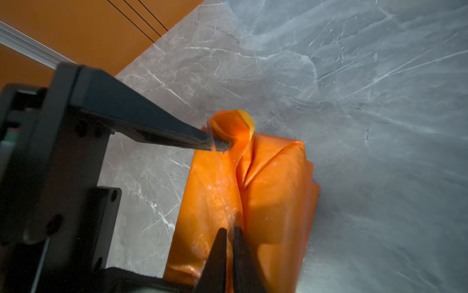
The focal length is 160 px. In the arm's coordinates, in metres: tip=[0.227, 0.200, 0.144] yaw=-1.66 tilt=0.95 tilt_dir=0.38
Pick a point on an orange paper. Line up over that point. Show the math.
Orange paper: at (251, 187)
Spot straight below the gripper: (230, 236)
Offset right in the picture ~ 0.014 m
Offset up in the picture ~ 0.025 m
Picture right, in the arm's axes = (cos(yaw), sin(yaw)) = (cos(-1.66), sin(-1.66)) = (-0.089, -0.996)
Picture up, in the arm's axes = (-sin(yaw), cos(yaw)) = (0.996, -0.089)
Move = offset right * picture right + offset up * picture up = 0.014 * (-0.089, -0.996) + 0.025 * (0.996, -0.089) = (0.024, -0.016) m
Goal = tip + move = (0.227, 0.200) + (0.024, -0.016) = (0.251, 0.184) m
Distance to move = sqrt(0.024**2 + (-0.016)**2) = 0.029 m
Lined up to begin with (within 0.02 m)? 0.029 >= 0.02, so no
